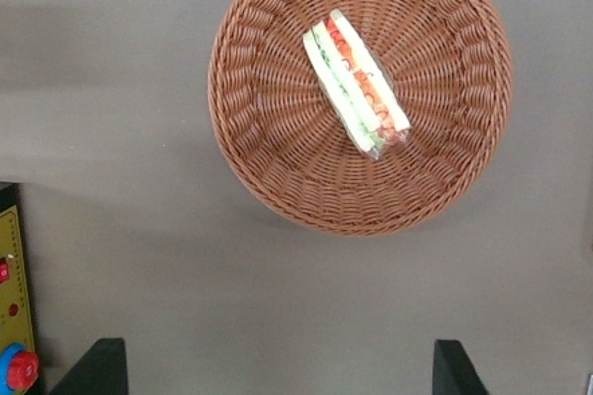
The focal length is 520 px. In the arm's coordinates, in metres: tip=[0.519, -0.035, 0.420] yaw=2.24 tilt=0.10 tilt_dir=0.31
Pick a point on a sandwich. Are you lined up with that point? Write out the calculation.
Sandwich: at (356, 83)
Spot straight below the gripper: (322, 133)
Gap right in the image ≈ 0.033 m
Gap up in the image ≈ 0.058 m
Image right, in the arm's axes = (cos(yaw), sin(yaw)) = (cos(2.24), sin(2.24)) = (-0.620, 0.784)
Image up, in the arm's axes = (-sin(yaw), cos(yaw)) = (-0.784, -0.620)
Move = gap right * image right + gap up * image up = 0.033 * (-0.620, 0.784) + 0.058 * (-0.784, -0.620) = (-0.066, -0.010) m
Goal = tip + move = (0.519, -0.035) + (-0.066, -0.010) = (0.453, -0.045) m
Distance to move = sqrt((-0.066)^2 + (-0.010)^2) = 0.067 m
Lined up (within 0.02 m)? 0.067 >= 0.02, so no
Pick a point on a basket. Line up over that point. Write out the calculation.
Basket: at (259, 139)
Spot straight below the gripper: (322, 133)
Gap right in the image ≈ -0.066 m
Gap up in the image ≈ -0.005 m
Image right, in the arm's axes = (cos(yaw), sin(yaw)) = (cos(2.24), sin(2.24)) = (-0.620, 0.784)
Image up, in the arm's axes = (-sin(yaw), cos(yaw)) = (-0.784, -0.620)
Move = gap right * image right + gap up * image up = -0.066 * (-0.620, 0.784) + (-0.005) * (-0.784, -0.620) = (0.045, -0.049) m
Goal = tip + move = (0.519, -0.035) + (0.045, -0.049) = (0.564, -0.084) m
Distance to move = sqrt(0.045^2 + (-0.049)^2) = 0.067 m
Already lined up (within 0.02 m)? 0.067 >= 0.02, so no
